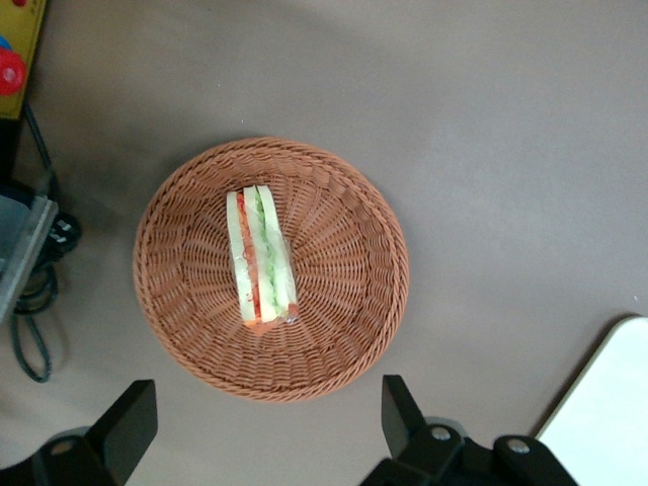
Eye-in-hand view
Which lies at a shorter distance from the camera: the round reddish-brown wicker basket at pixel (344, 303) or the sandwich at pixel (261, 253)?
the sandwich
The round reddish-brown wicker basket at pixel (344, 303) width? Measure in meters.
about 0.290 meters
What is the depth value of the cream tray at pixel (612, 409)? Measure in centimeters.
about 50.3 centimeters
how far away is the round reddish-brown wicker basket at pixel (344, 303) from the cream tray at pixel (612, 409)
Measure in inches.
about 14.8 inches
